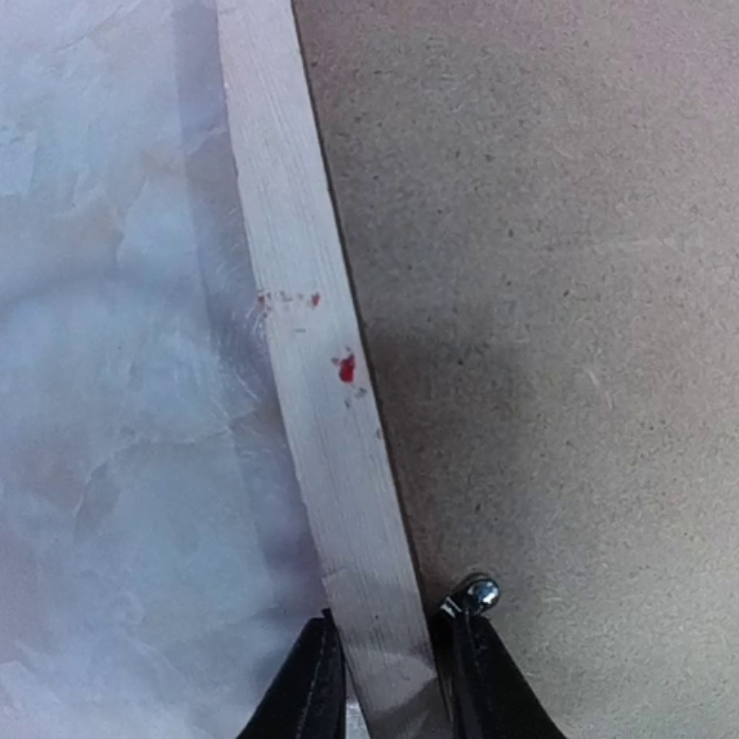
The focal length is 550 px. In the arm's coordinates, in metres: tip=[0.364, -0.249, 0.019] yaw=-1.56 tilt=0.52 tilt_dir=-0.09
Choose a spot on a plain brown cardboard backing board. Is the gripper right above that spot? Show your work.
Plain brown cardboard backing board: pixel (619, 341)
Where the gripper would land: (395, 639)
Gap right in the image ≈ 0.047 m
Gap up in the image ≈ 0.057 m
Image right, in the arm's axes = (cos(yaw), sin(yaw)) = (cos(-1.56), sin(-1.56)) = (0.011, -1.000)
Image up, in the arm's axes = (-sin(yaw), cos(yaw)) = (1.000, 0.011)
Move = gap right · image right + gap up · image up = 0.047 · (0.011, -1.000) + 0.057 · (1.000, 0.011) = (0.058, -0.046) m
Target = tip + move = (0.364, -0.249) + (0.058, -0.046) = (0.422, -0.295) m
Length of the move = √(0.058² + (-0.046)²) = 0.074 m
Lined up (within 0.02 m)? 0.074 ≥ 0.02, so no
